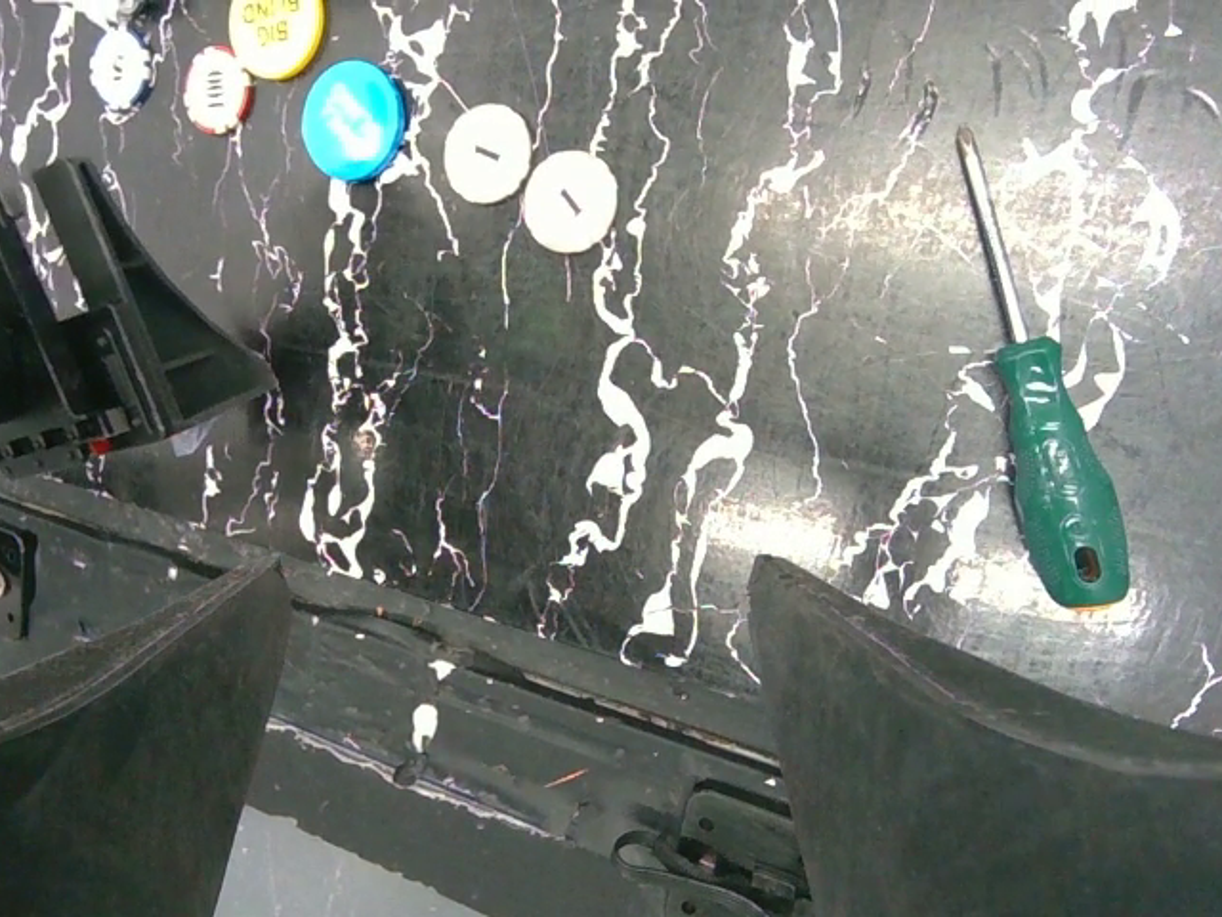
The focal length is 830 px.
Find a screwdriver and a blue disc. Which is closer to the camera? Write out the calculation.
Screwdriver: at (1068, 507), depth ≈ 25.4 cm
Blue disc: at (354, 119), depth ≈ 36.0 cm
Comparison: 25.4 < 36.0
Closer to the camera: screwdriver
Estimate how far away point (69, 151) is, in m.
0.44
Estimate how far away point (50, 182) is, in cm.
27.8
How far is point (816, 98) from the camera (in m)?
0.29
